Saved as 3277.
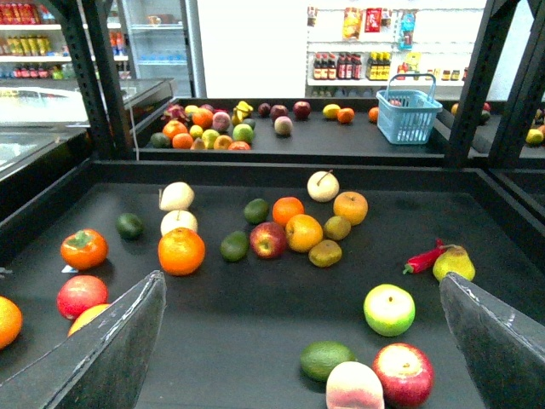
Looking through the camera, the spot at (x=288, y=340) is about 576 millimeters away.
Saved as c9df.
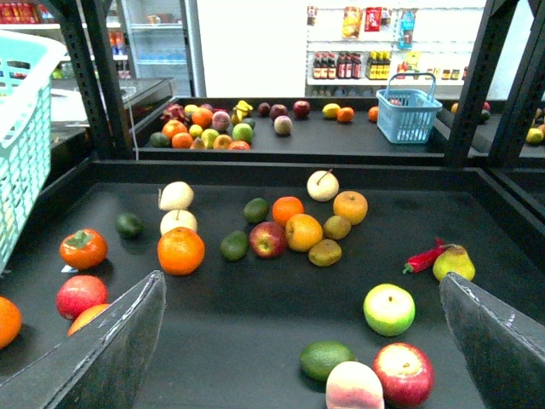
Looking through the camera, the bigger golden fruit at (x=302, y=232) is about 747 millimeters away.
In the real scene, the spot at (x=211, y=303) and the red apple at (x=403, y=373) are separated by 352 millimeters, point to point.
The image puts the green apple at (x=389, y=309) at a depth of 561 millimeters.
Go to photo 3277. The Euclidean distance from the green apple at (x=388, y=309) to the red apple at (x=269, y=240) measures 280 millimeters.
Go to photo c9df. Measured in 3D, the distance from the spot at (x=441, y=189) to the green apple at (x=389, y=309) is 609 millimeters.
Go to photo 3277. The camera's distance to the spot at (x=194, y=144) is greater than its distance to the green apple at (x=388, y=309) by 727 millimeters.
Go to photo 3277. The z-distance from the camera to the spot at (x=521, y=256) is 764 millimeters.
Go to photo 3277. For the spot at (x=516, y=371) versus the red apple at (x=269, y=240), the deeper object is the red apple at (x=269, y=240).
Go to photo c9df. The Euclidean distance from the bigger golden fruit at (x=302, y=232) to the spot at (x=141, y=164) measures 590 millimeters.
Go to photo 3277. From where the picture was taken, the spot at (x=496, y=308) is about 80 millimeters away.
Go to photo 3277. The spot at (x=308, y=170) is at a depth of 1028 millimeters.
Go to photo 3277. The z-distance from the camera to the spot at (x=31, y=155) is 881 millimeters.
